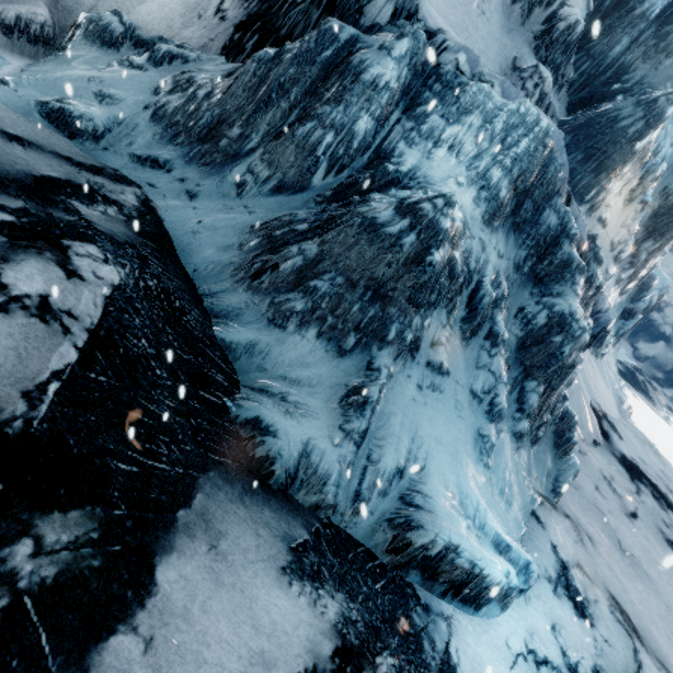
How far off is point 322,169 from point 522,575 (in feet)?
25.3

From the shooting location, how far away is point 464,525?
6.51 metres

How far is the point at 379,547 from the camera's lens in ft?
19.9

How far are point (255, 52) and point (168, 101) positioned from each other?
1974 millimetres

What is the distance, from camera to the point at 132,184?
8149 millimetres

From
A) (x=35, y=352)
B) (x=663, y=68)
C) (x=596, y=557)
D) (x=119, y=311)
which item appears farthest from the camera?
(x=663, y=68)

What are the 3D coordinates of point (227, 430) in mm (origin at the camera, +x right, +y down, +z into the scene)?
(-1233, 1098, 5459)

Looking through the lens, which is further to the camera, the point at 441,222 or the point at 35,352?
the point at 441,222

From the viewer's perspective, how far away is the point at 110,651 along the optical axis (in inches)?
127

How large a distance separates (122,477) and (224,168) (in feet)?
20.5

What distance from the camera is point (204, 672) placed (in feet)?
11.4

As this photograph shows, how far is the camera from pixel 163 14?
10.4 metres

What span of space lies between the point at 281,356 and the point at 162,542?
332 centimetres

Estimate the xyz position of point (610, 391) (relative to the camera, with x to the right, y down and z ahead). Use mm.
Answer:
(12612, 2601, 21479)

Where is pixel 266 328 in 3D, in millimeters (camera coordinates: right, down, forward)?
(-997, -78, 7087)

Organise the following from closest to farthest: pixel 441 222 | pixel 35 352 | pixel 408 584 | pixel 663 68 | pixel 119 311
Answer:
pixel 35 352 < pixel 119 311 < pixel 408 584 < pixel 441 222 < pixel 663 68

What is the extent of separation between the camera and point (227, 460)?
16.9 ft

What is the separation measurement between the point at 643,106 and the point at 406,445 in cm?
1953

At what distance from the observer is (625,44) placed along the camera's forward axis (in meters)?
21.1

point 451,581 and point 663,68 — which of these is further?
point 663,68

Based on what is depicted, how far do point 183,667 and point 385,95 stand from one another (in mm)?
8847

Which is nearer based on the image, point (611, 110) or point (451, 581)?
point (451, 581)

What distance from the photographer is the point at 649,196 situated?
22.3m
